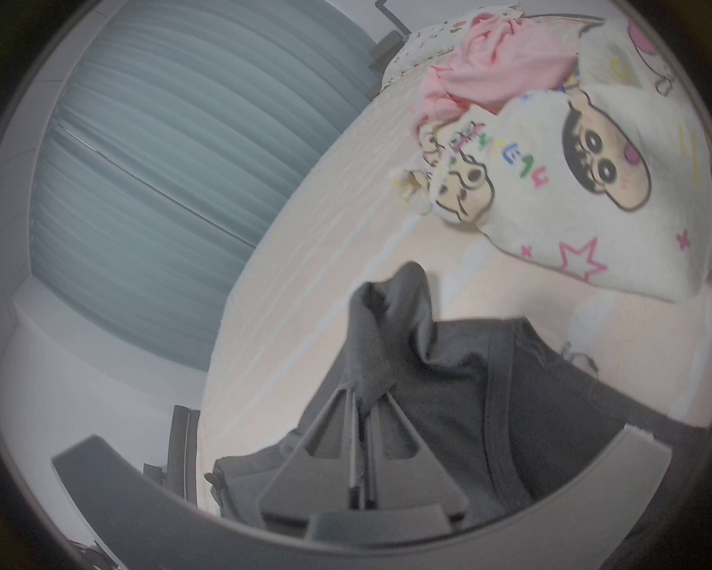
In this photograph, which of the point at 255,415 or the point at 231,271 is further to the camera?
the point at 231,271

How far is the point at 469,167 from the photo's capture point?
8.9 centimetres

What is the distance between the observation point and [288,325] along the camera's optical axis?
26.0 cm

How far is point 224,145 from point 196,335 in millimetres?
1696

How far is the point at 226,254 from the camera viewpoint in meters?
1.264

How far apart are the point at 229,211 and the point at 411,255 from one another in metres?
1.404

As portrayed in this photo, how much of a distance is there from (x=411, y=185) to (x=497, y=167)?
0.083 m

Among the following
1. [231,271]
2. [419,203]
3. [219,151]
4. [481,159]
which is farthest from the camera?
[231,271]

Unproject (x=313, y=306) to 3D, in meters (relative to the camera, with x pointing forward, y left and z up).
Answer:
(0.233, 0.052, -0.025)

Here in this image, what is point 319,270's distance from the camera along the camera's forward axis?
10.32 inches

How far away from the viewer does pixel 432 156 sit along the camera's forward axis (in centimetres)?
13.7

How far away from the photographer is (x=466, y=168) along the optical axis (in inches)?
3.56

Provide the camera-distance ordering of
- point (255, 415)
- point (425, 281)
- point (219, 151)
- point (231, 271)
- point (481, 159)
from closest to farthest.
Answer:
1. point (481, 159)
2. point (425, 281)
3. point (255, 415)
4. point (219, 151)
5. point (231, 271)

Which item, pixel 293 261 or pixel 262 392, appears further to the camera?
pixel 293 261

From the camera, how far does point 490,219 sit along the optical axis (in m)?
0.089

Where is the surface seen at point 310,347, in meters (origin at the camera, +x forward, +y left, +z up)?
(0.199, 0.048, -0.067)

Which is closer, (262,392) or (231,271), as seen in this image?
(262,392)

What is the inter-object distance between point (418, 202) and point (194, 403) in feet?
8.199

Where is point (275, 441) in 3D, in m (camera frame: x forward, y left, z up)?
(0.168, 0.089, -0.173)

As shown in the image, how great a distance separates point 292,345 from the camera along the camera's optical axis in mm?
229

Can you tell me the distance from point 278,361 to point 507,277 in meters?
0.262

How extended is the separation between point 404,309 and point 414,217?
0.314 feet

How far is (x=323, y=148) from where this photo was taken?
3.621 ft
